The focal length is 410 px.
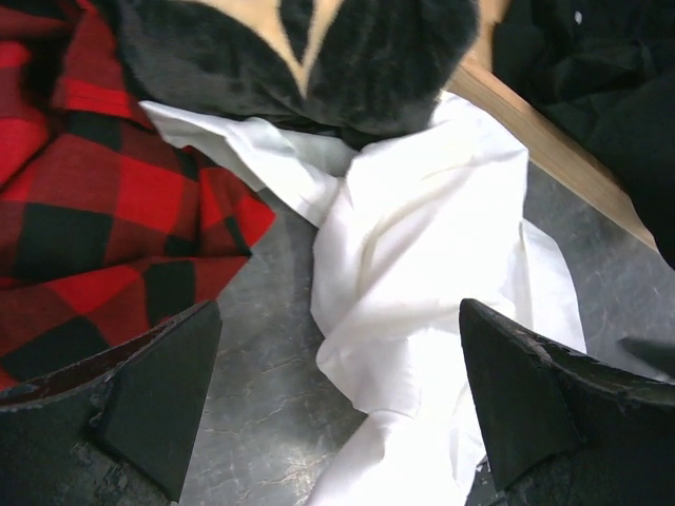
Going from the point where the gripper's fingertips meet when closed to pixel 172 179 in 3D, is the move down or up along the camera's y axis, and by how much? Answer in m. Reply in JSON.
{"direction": "up", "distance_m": 0.065}

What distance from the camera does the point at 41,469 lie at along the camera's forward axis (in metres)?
0.06

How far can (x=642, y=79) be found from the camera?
0.38 meters

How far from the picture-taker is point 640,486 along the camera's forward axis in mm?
62

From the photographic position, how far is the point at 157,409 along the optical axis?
9.8 cm

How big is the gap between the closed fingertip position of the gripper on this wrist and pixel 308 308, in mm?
226

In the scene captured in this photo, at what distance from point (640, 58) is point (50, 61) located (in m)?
0.48

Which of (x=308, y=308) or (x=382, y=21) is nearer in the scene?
(x=382, y=21)

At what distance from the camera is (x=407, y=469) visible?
0.21 metres

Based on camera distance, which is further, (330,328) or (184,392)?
(330,328)

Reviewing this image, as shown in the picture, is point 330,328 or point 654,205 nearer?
point 330,328

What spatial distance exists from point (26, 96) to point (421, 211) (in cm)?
25.1

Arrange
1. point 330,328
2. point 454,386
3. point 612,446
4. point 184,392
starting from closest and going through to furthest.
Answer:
point 612,446 < point 184,392 < point 454,386 < point 330,328

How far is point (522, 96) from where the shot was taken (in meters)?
0.47

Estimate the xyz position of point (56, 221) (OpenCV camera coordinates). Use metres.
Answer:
(-0.143, -0.015, 0.202)

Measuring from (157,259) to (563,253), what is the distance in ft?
1.63

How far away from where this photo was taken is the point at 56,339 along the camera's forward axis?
0.564ft

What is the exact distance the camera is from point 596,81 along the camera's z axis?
0.41 metres

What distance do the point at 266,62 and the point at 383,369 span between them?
210 millimetres

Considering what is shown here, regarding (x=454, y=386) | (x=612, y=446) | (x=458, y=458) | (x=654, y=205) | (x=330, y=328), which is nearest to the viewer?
(x=612, y=446)

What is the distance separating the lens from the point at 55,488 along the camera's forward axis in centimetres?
6.7

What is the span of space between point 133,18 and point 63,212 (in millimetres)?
126

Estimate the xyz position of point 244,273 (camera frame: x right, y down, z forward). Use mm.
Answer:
(-84, 18, 349)

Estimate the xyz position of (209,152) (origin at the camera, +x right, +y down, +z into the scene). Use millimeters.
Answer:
(-104, -77, 316)

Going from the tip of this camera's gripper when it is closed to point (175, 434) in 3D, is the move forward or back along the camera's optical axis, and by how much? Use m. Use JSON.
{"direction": "back", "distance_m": 0.041}

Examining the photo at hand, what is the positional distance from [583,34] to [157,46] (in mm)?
490

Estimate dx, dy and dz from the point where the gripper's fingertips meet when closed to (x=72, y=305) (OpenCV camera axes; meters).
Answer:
(-0.120, 0.005, 0.034)
